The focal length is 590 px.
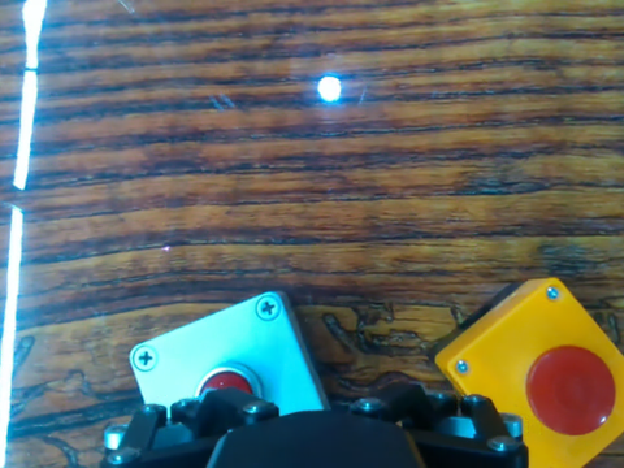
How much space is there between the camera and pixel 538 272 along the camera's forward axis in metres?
0.356

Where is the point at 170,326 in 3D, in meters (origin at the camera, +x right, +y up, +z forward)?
(-0.085, -0.056, 0.357)

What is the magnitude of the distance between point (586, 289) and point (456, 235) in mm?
84

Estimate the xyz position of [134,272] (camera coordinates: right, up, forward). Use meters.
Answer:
(-0.108, -0.023, 0.361)

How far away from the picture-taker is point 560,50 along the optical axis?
0.371m

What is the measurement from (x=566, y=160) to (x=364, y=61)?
14.0 cm

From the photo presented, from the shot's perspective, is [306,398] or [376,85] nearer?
[306,398]

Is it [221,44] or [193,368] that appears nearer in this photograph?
[193,368]

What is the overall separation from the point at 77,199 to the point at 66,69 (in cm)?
8.4

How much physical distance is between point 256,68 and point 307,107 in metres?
0.041

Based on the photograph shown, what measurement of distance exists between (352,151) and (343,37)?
7.5 centimetres

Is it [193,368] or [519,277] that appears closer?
[193,368]

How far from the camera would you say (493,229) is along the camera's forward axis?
359 mm

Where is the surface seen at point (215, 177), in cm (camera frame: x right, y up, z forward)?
(-6.0, 3.5, 36.6)

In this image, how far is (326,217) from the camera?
14.26 inches

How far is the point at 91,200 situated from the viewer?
366 millimetres

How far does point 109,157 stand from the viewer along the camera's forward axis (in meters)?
0.369

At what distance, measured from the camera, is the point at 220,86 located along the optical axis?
0.373 meters

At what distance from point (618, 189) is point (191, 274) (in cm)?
26.8

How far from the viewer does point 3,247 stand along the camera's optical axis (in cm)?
36.4

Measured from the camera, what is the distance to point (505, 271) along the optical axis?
1.169 feet
